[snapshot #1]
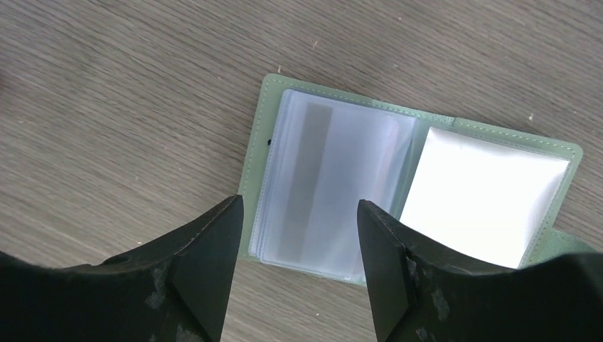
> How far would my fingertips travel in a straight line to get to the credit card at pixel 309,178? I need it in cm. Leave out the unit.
1.9
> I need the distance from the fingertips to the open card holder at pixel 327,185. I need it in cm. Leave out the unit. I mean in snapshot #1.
2.2
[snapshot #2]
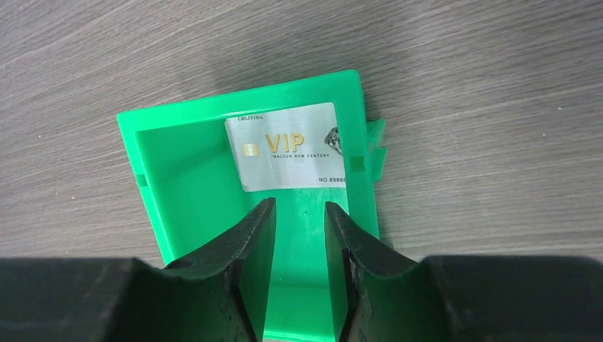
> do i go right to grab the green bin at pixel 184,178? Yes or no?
No
